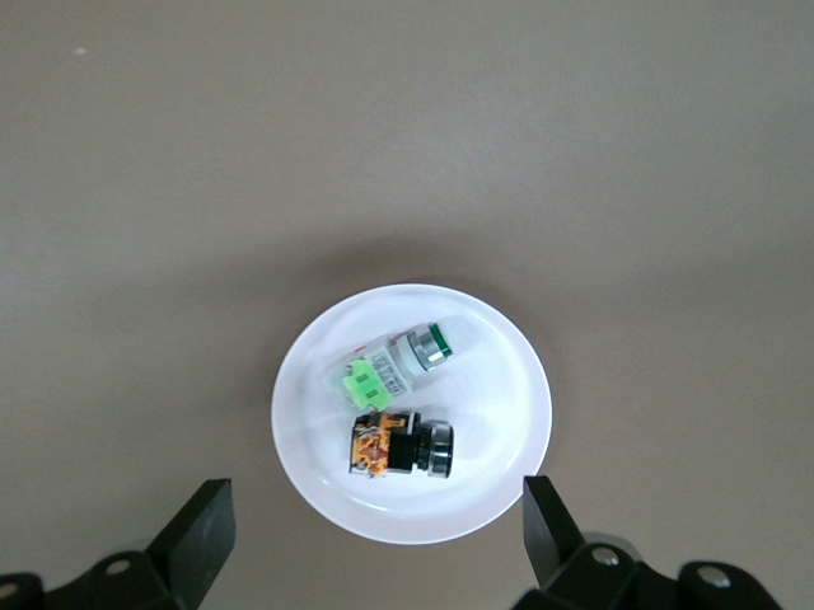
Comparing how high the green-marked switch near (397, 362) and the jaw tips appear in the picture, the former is higher.
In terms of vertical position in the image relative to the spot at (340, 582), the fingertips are further up.
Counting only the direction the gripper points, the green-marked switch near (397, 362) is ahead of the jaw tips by 147 millimetres.
